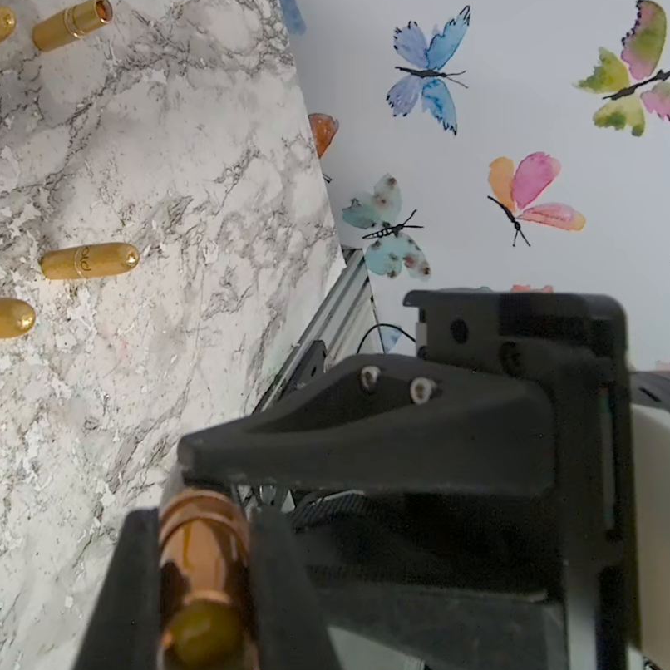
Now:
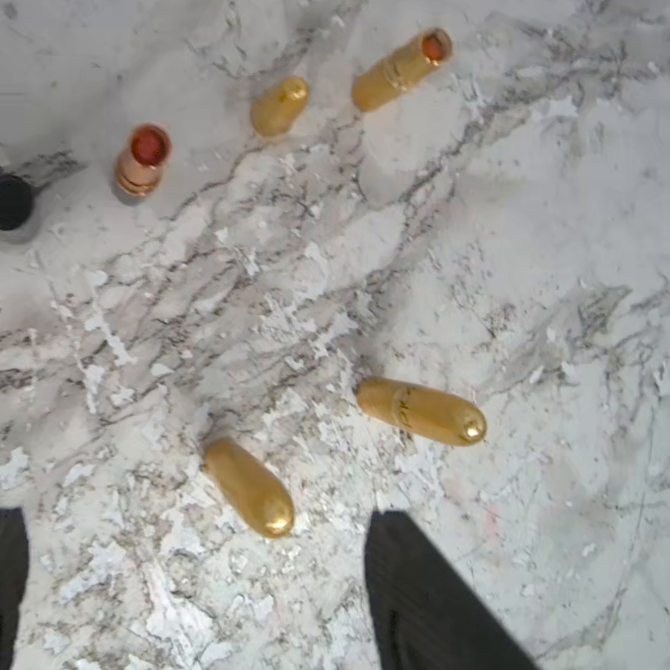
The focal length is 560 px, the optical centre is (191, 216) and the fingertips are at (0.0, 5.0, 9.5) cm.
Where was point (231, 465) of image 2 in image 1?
out of view
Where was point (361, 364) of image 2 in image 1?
[43, 242]
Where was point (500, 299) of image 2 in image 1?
[127, 200]
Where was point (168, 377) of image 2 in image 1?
out of view
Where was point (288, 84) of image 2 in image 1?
out of view
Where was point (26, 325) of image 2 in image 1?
out of view
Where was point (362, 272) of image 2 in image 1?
[43, 173]
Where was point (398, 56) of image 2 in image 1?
[75, 12]
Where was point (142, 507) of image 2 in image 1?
out of view
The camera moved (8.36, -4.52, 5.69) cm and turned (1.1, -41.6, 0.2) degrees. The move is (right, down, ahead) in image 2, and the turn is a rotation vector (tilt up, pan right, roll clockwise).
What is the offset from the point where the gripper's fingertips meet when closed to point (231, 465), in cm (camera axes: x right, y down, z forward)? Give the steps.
Same point in image 1: out of view, so can't triangulate
Estimated depth ≈ 22.2 cm
Right of the camera ≈ 1.6 cm
Down from the camera ≈ 9.2 cm
Offset = (right, down, depth) - fingertips = (1.6, 9.2, 22.2) - (0.0, 5.0, 9.5) = (1.6, 4.2, 12.7) cm
Between the fingers? no
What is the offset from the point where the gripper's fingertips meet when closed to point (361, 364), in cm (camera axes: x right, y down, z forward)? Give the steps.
Same point in image 1: (43, 242)
Lens distortion: small
With the camera's turn undone = (43, 242) rotated by (-1.1, 41.6, -0.2) degrees = (474, 256)
Shift in x = 474 - 361 = 113 px
Pixels from centre = 474 - 191 = 283 px
Depth = (focal length * move right - pixels from centre * move ahead) / shift = (560 * 8.36 - 283 * 5.69) / 113 = (4681.6 - 1610.27) / 113 = 3071.33 / 113 = 27.2 cm
Right of the camera ≈ 8.2 cm
Down from the camera ≈ 6.7 cm
Offset = (right, down, depth) - fingertips = (8.2, 6.7, 27.2) - (0.0, 5.0, 9.5) = (8.2, 1.7, 17.7) cm
Between the fingers? no
